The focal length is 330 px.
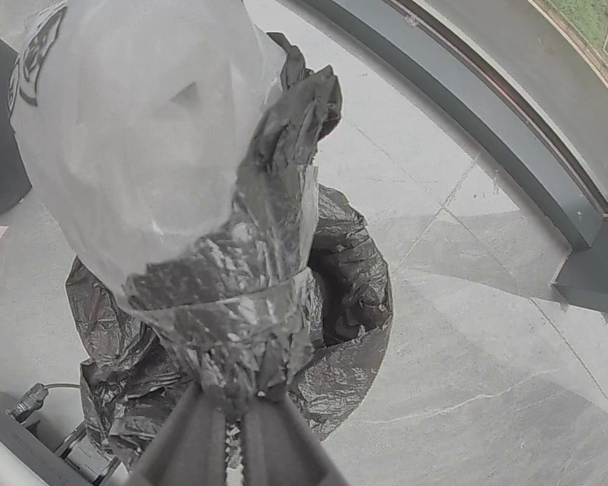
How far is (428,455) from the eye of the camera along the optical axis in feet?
1.757

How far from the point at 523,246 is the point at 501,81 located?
26.7 centimetres

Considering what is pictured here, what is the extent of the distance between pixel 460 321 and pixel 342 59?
0.450 metres

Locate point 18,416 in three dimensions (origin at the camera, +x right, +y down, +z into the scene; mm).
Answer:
(-379, 266, 331)

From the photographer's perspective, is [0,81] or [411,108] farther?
[411,108]

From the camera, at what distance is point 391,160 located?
49.2 cm

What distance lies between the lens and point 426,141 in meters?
0.495

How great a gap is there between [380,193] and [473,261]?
0.624 ft

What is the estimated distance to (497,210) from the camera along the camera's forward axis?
0.518 meters

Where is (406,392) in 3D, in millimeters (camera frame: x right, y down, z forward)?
(169, 240, 522)

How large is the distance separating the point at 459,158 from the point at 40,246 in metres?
0.683

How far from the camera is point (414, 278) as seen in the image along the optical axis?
1.675 feet

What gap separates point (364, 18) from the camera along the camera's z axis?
16.79 inches

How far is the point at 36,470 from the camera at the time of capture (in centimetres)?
25.1

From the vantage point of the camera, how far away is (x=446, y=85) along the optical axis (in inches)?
17.68

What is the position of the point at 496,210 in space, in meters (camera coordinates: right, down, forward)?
(0.316, -0.044, 0.518)

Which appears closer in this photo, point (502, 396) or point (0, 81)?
point (0, 81)

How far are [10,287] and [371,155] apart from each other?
2.049 feet

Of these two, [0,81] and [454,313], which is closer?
[0,81]

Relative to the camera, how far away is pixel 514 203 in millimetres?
520

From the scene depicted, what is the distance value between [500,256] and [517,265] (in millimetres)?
40
